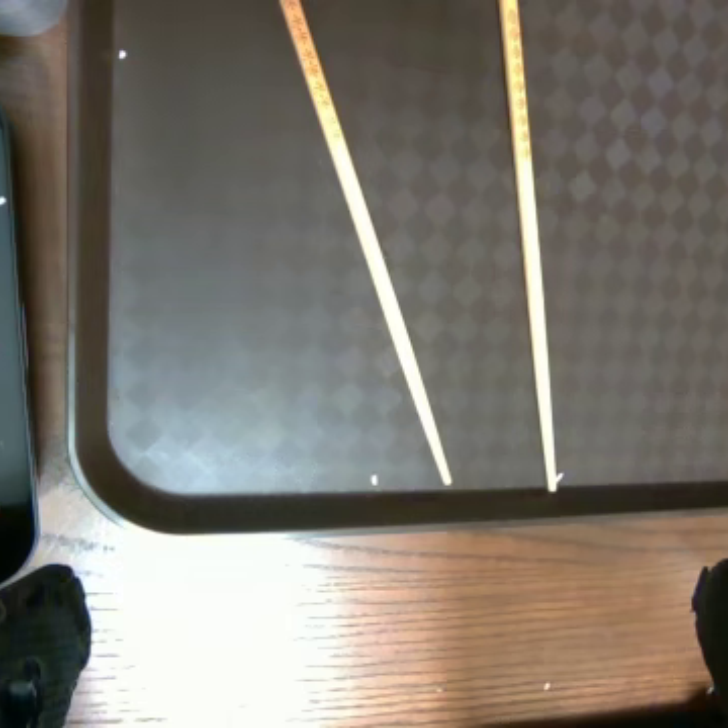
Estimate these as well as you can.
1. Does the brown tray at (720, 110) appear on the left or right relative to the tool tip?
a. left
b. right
b.
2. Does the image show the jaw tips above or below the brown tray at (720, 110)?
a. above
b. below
b.
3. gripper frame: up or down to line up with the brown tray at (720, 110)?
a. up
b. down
a.
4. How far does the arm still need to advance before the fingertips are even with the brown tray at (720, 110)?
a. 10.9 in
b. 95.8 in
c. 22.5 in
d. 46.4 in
a.
